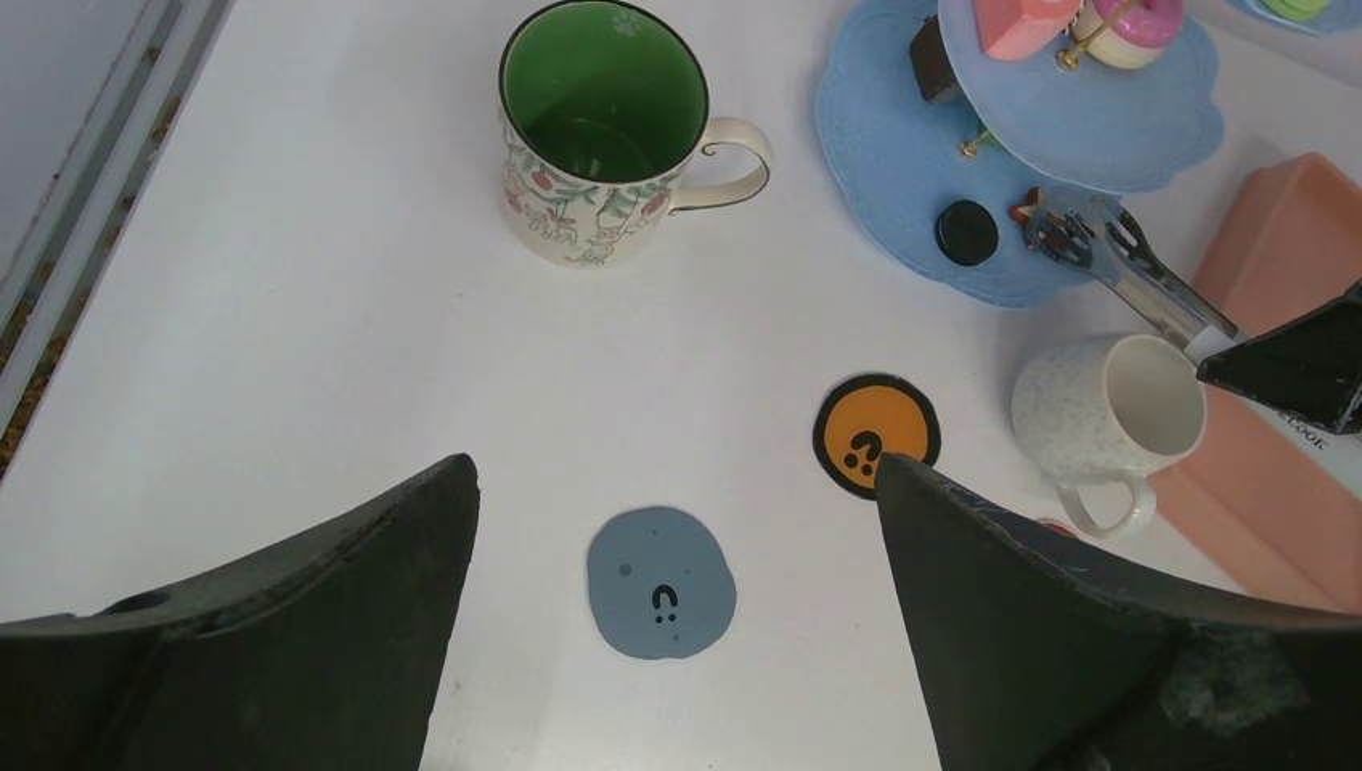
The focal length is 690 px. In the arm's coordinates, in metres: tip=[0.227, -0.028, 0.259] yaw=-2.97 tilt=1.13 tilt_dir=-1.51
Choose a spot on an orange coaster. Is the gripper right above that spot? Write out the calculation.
Orange coaster: pixel (877, 416)
Going straight down, the gripper lands at: (571, 523)
Offset right in the picture ≈ 0.195 m
Offset up in the picture ≈ 0.070 m
Picture right, in the arm's axes = (cos(yaw), sin(yaw)) = (cos(-2.97), sin(-2.97)) = (-0.985, -0.171)
Picture up, in the arm's axes = (-sin(yaw), cos(yaw)) = (0.171, -0.985)
Move = offset right × picture right + offset up × picture up = 0.195 × (-0.985, -0.171) + 0.070 × (0.171, -0.985) = (-0.180, -0.102) m
Goal = tip + move = (0.227, -0.028) + (-0.180, -0.102) = (0.047, -0.130) m
Length of the move = √((-0.180)² + (-0.102)²) = 0.207 m
Lined up (within 0.02 m)? 0.207 ≥ 0.02, so no
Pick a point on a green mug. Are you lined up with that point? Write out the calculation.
Green mug: pixel (607, 124)
Going straight down, the gripper lands at: (571, 523)
Offset right in the picture ≈ 0.011 m
Offset up in the picture ≈ 0.238 m
Picture right, in the arm's axes = (cos(yaw), sin(yaw)) = (cos(-2.97), sin(-2.97)) = (-0.985, -0.171)
Picture up, in the arm's axes = (-sin(yaw), cos(yaw)) = (0.171, -0.985)
Move = offset right × picture right + offset up × picture up = 0.011 × (-0.985, -0.171) + 0.238 × (0.171, -0.985) = (0.030, -0.236) m
Goal = tip + move = (0.227, -0.028) + (0.030, -0.236) = (0.257, -0.264) m
Length of the move = √(0.030² + (-0.236)²) = 0.238 m
Lined up (within 0.02 m)? 0.238 ≥ 0.02, so no
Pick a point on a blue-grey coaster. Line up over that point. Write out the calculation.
Blue-grey coaster: pixel (659, 579)
Going straight down, the gripper lands at: (571, 523)
Offset right in the picture ≈ 0.050 m
Offset up in the picture ≈ -0.031 m
Picture right, in the arm's axes = (cos(yaw), sin(yaw)) = (cos(-2.97), sin(-2.97)) = (-0.985, -0.171)
Picture up, in the arm's axes = (-sin(yaw), cos(yaw)) = (0.171, -0.985)
Move = offset right × picture right + offset up × picture up = 0.050 × (-0.985, -0.171) + (-0.031) × (0.171, -0.985) = (-0.055, 0.022) m
Goal = tip + move = (0.227, -0.028) + (-0.055, 0.022) = (0.172, -0.006) m
Length of the move = √((-0.055)² + 0.022²) = 0.059 m
Already lined up (within 0.02 m)? 0.059 ≥ 0.02, so no
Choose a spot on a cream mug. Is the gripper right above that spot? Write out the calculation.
Cream mug: pixel (1094, 442)
Going straight down, the gripper lands at: (571, 523)
Offset right in the picture ≈ 0.298 m
Offset up in the picture ≈ 0.046 m
Picture right, in the arm's axes = (cos(yaw), sin(yaw)) = (cos(-2.97), sin(-2.97)) = (-0.985, -0.171)
Picture up, in the arm's axes = (-sin(yaw), cos(yaw)) = (0.171, -0.985)
Move = offset right × picture right + offset up × picture up = 0.298 × (-0.985, -0.171) + 0.046 × (0.171, -0.985) = (-0.286, -0.096) m
Goal = tip + move = (0.227, -0.028) + (-0.286, -0.096) = (-0.059, -0.124) m
Length of the move = √((-0.286)² + (-0.096)²) = 0.302 m
Lined up (within 0.02 m)? 0.302 ≥ 0.02, so no
